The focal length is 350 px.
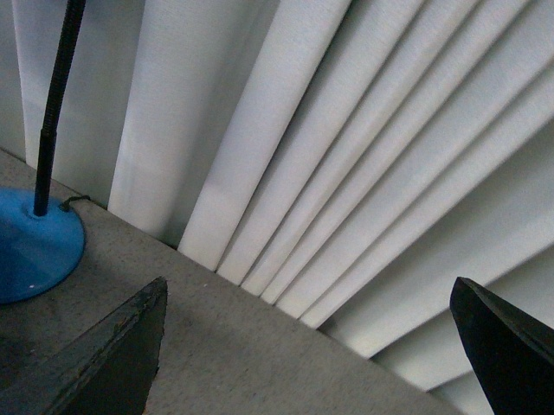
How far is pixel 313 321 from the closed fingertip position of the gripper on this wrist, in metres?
0.37

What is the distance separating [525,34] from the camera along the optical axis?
20.3 cm

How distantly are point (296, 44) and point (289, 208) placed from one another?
0.497 ft

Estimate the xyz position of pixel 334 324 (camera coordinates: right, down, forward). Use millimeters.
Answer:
(79, 156, 475)

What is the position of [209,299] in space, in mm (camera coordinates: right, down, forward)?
(-83, 106, 416)

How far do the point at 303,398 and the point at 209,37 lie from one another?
1.230 feet

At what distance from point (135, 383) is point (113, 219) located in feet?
1.30

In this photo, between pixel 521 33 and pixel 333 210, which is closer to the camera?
pixel 521 33

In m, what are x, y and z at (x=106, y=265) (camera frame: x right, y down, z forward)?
(-0.193, 0.062, 0.388)

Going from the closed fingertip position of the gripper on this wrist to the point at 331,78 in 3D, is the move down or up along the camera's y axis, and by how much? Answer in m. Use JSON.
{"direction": "up", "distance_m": 0.121}

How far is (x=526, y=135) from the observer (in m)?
0.23

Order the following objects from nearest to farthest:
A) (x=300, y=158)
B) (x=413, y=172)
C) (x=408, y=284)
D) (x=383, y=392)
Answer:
1. (x=413, y=172)
2. (x=300, y=158)
3. (x=408, y=284)
4. (x=383, y=392)

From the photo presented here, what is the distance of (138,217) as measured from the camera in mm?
429

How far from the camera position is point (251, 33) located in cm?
28.9

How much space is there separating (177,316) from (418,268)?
0.27m

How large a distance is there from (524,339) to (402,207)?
0.23 meters

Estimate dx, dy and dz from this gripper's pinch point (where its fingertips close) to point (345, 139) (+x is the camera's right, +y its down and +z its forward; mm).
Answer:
(47, -80, 177)

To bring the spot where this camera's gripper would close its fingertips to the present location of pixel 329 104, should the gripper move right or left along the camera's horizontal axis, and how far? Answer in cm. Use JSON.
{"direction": "right", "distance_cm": 3.2}

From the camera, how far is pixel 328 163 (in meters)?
0.30

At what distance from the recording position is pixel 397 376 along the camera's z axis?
0.46m

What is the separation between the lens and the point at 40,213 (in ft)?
1.18

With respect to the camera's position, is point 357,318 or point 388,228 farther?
point 357,318

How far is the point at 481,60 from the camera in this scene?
0.22m

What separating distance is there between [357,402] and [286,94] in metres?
0.36

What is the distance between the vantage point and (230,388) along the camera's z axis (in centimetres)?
35.5

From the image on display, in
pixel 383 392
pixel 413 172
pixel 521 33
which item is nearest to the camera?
pixel 521 33
